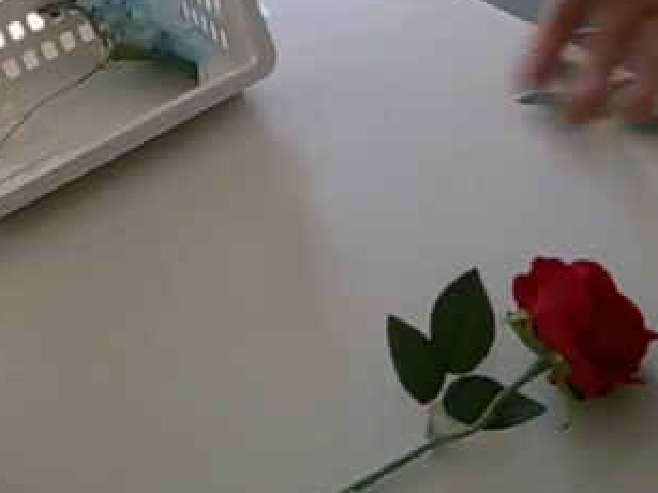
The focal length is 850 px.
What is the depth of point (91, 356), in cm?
65.0
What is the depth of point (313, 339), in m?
0.605
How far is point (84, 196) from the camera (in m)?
0.818
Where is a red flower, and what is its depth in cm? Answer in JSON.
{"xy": [586, 322], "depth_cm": 48.5}
